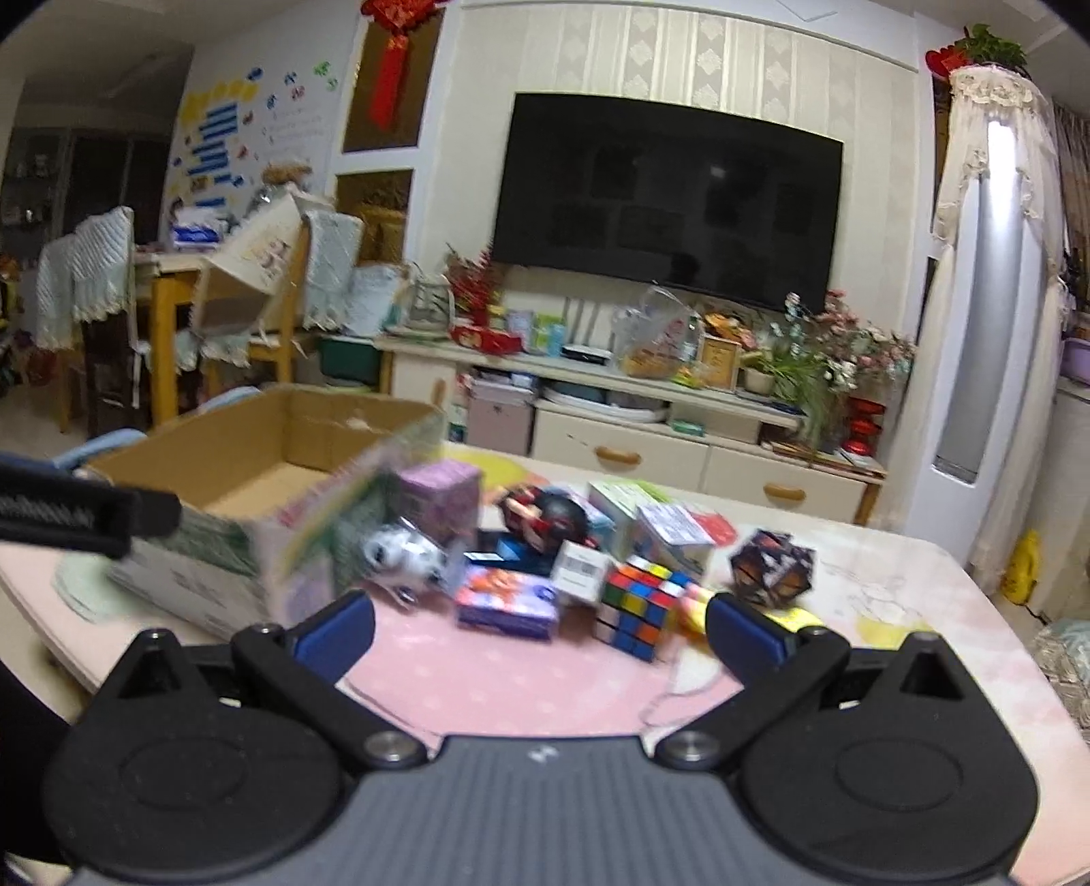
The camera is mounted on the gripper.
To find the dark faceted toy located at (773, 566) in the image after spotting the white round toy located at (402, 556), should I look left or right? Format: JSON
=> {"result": "right"}
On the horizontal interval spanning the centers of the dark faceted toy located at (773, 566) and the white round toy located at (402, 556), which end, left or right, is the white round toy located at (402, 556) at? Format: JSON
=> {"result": "left"}
